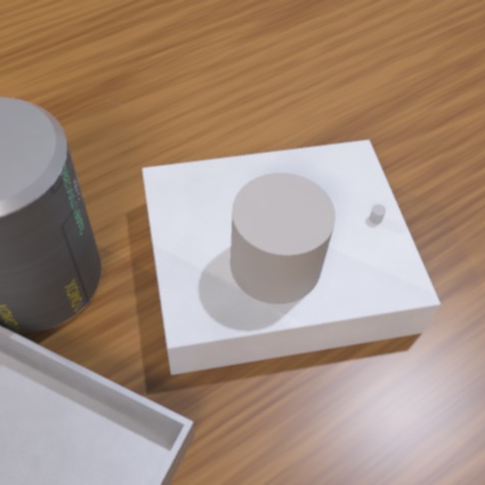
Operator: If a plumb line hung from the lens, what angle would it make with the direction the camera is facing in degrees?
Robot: 35
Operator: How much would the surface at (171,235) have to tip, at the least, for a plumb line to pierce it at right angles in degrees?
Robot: 0
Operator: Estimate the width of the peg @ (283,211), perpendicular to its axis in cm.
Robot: 5
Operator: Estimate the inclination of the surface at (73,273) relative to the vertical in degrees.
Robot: 0
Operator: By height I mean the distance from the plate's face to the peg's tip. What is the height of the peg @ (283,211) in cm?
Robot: 5
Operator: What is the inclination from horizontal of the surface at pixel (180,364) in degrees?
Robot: 90
